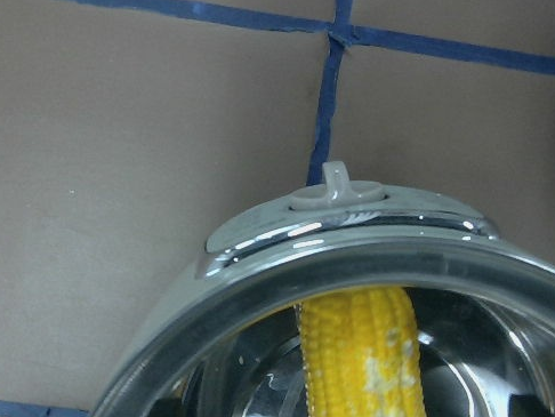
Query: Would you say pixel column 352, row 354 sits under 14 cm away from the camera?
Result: no
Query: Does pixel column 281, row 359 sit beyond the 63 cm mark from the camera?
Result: no
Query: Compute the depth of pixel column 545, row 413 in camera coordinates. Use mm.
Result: Somewhere near 129 mm.
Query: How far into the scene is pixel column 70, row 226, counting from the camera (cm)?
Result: Somewhere near 30.6 cm.
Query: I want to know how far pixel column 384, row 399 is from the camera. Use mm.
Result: It's about 212 mm away.
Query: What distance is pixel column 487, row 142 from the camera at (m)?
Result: About 0.297 m from the camera.
